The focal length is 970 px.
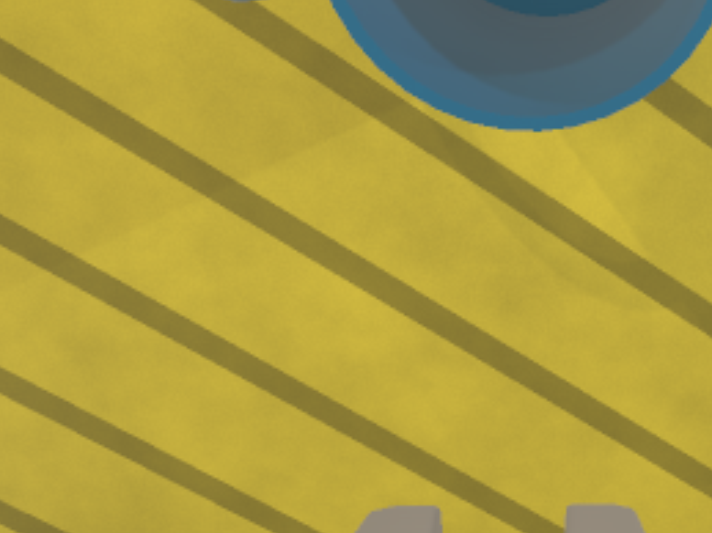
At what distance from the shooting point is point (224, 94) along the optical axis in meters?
0.321

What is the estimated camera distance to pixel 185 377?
1.217 feet

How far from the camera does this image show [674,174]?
29.9 centimetres

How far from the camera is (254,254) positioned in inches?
13.53

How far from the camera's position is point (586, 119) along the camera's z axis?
189 mm

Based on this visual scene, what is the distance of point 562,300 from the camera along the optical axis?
327 mm

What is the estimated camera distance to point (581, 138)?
0.987 ft
